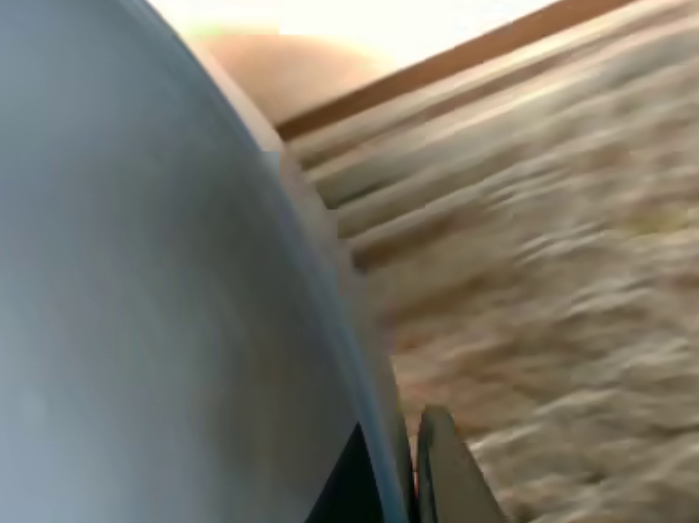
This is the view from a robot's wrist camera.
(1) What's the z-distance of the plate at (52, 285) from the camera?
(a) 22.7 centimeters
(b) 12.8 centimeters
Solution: (b)
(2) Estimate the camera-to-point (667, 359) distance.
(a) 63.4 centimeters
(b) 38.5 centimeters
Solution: (b)
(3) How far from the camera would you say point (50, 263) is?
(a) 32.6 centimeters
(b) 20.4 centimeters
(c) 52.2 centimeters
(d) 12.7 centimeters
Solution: (d)
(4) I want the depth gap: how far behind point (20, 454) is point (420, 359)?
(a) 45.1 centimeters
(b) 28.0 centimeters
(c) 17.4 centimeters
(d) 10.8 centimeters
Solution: (b)
